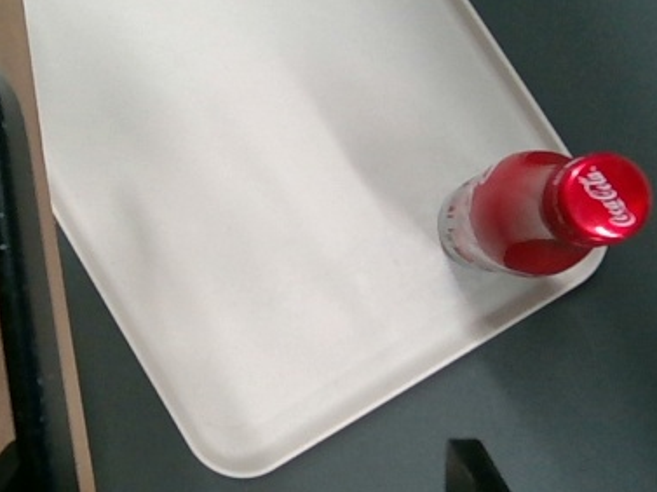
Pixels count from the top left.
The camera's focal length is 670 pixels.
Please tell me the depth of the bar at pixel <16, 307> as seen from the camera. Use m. approx. 0.122 metres
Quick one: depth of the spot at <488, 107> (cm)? approx. 39.7 centimetres
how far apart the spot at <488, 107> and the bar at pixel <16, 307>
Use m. approx. 0.327 metres
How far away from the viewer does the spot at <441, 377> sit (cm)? approx. 39.8 centimetres
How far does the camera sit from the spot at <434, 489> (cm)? approx. 39.7 centimetres
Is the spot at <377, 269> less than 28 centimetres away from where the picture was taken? no
